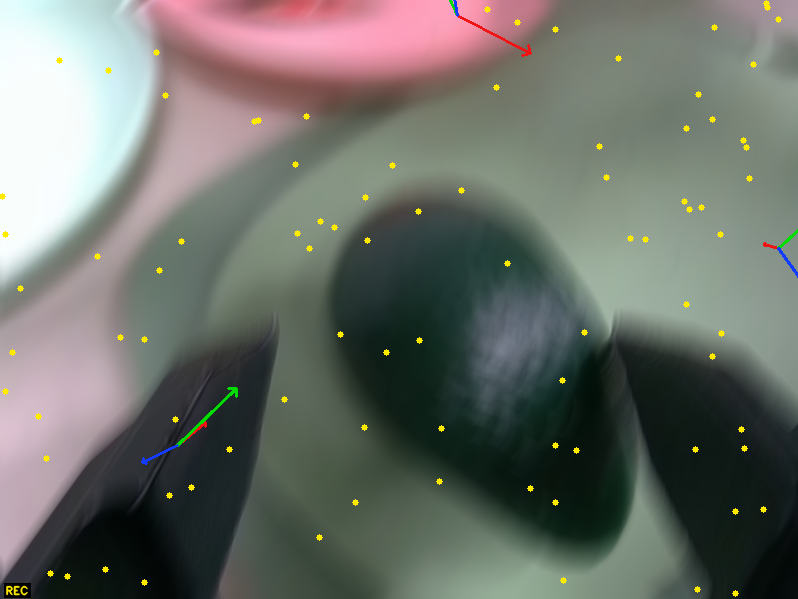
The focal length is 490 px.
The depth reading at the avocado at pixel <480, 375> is 0.092 m.
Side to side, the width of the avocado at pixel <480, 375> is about 0.049 m.
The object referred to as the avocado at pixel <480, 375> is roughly 0.085 m long.
